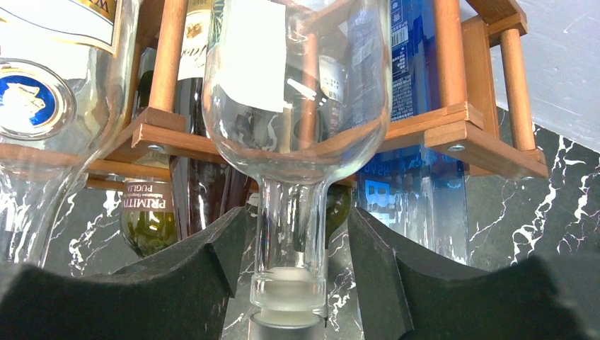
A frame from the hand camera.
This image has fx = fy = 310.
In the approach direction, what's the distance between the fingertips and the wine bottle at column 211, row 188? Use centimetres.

Approximately 5.5 centimetres.

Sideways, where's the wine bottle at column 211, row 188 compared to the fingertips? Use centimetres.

Left by 6.2 centimetres.

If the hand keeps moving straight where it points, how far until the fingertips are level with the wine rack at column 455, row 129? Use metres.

Approximately 0.022 metres.

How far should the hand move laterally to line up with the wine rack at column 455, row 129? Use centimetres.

Right by 7.3 centimetres.

